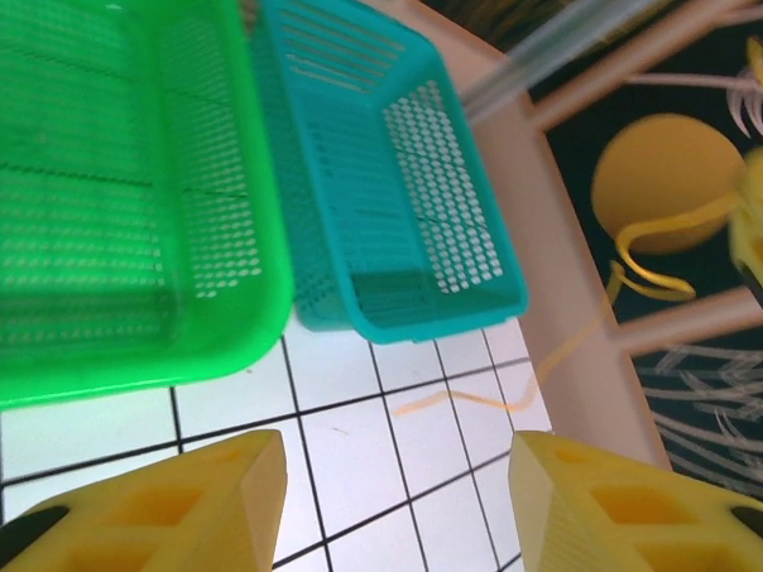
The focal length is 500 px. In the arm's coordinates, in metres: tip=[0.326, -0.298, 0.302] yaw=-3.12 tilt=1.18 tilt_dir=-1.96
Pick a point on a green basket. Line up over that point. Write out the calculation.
Green basket: at (142, 274)
Where the gripper would land: (27, 533)
Gap right in the picture ≈ 0.016 m
Gap up in the picture ≈ 0.169 m
Picture right, in the arm's axes = (cos(yaw), sin(yaw)) = (cos(-3.12), sin(-3.12)) = (-1.000, -0.022)
Picture up, in the arm's axes = (-sin(yaw), cos(yaw)) = (0.022, -1.000)
Move = gap right · picture right + gap up · picture up = 0.016 · (-1.000, -0.022) + 0.169 · (0.022, -1.000) = (-0.012, -0.169) m
Target = tip + move = (0.326, -0.298) + (-0.012, -0.169) = (0.314, -0.467) m
Distance to move = √((-0.012)² + (-0.169)²) = 0.169 m
Lined up to begin with (within 0.02 m)? 0.169 ≥ 0.02, so no
